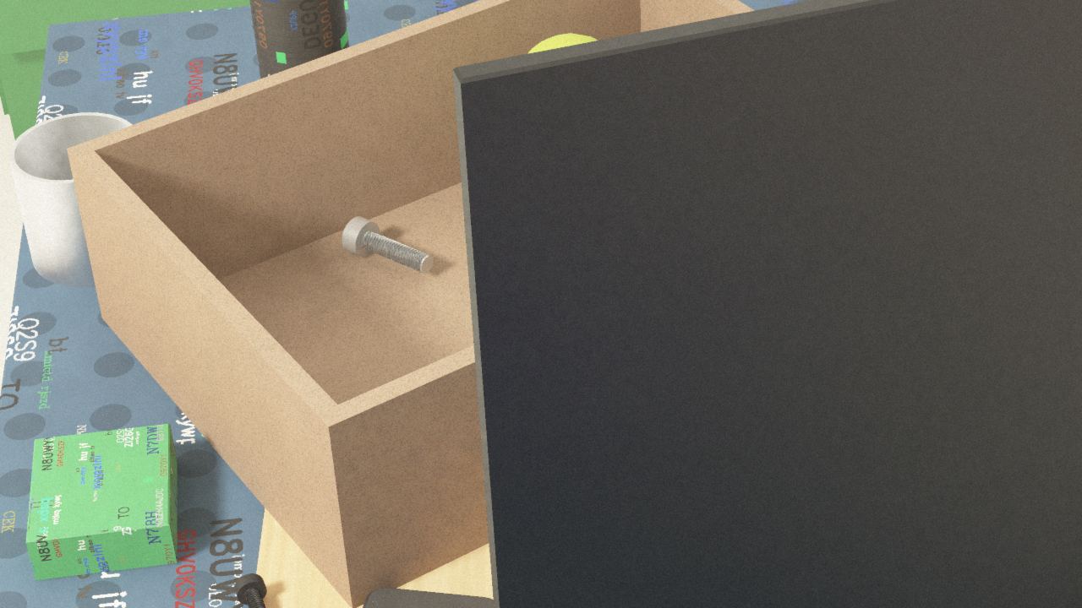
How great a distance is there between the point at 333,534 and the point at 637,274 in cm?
47.3

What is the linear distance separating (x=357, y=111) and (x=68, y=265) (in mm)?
198

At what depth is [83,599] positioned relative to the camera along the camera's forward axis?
108.5 centimetres

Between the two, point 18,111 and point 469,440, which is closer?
point 469,440

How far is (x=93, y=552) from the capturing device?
3.578ft

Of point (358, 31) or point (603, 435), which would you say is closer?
point (603, 435)

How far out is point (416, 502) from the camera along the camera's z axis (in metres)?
1.058

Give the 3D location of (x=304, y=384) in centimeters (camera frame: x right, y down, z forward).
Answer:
(-11.3, 3.9, 102.4)

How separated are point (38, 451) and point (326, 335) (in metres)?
0.189

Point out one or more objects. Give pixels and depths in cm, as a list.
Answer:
- bolt (370,241): 129.4 cm

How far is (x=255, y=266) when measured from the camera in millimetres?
1304

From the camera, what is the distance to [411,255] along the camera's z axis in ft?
4.195

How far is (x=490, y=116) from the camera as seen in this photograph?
1.865 feet

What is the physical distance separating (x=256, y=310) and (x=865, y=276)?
26.84 inches

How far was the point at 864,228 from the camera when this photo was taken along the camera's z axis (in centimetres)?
62.9

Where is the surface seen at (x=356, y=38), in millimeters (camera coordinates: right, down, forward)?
(-132, -190, 1528)

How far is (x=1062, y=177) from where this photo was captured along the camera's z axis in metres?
0.641

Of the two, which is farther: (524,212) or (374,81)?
(374,81)
